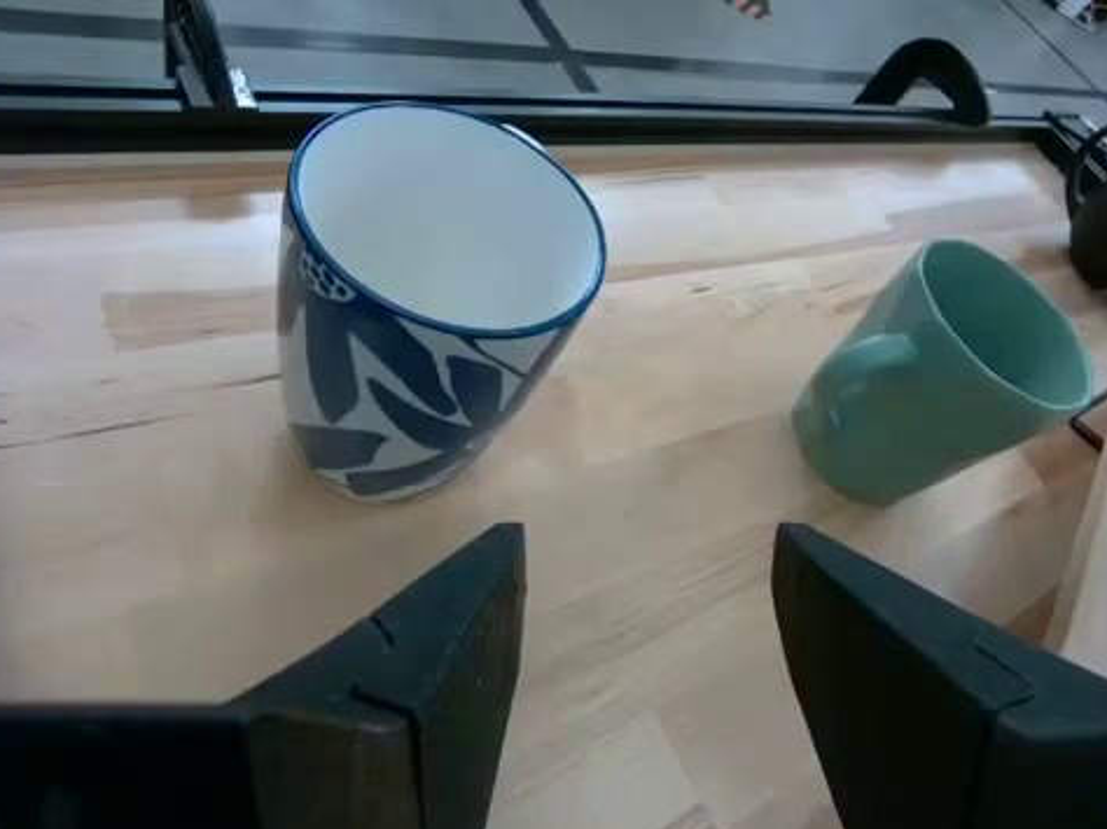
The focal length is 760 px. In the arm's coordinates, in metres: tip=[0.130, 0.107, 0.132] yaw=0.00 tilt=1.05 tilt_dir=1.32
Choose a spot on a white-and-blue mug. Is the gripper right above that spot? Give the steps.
White-and-blue mug: at (437, 293)
Where the gripper would land: (426, 778)
Offset right in the image ≈ -0.027 m
Offset up in the image ≈ 0.136 m
Image right, in the arm's axes = (cos(yaw), sin(yaw)) = (cos(0.00), sin(0.00)) = (1.000, 0.000)
Image up, in the arm's axes = (-sin(yaw), cos(yaw)) = (0.000, 1.000)
Move = offset right × image right + offset up × image up = -0.027 × (1.000, 0.000) + 0.136 × (0.000, 1.000) = (-0.027, 0.136) m
Goal = tip + move = (0.130, 0.107) + (-0.027, 0.136) = (0.103, 0.243) m
Distance to move = √((-0.027)² + 0.136²) = 0.139 m
Lined up (within 0.02 m)? 0.139 ≥ 0.02, so no
